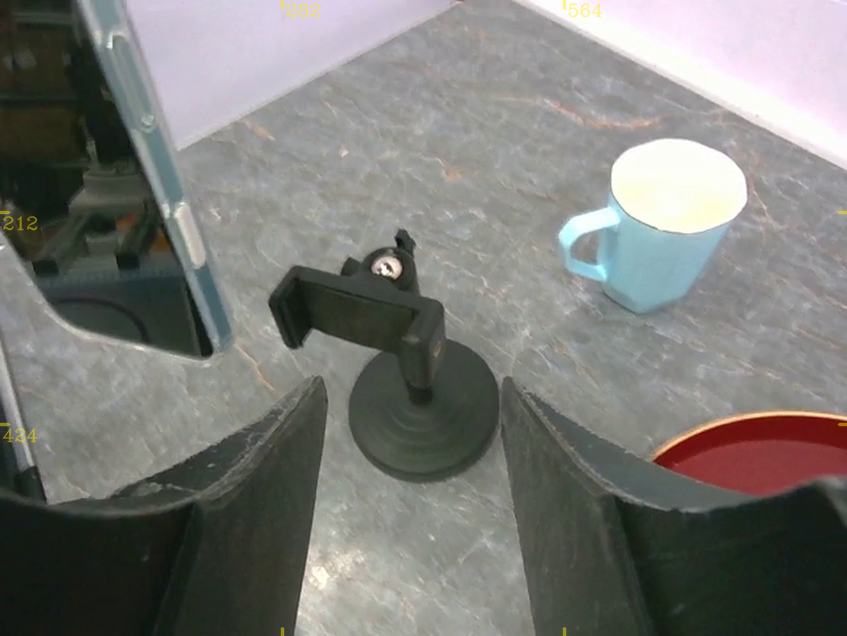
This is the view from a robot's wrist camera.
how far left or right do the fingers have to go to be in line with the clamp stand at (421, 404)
To line the gripper up with the clamp stand at (421, 404), it needs to move 0.3 cm to the right.
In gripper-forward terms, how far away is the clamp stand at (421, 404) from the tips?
In the pointing direction, the distance still to close between the jaws and the clamp stand at (421, 404) is 11.4 cm.
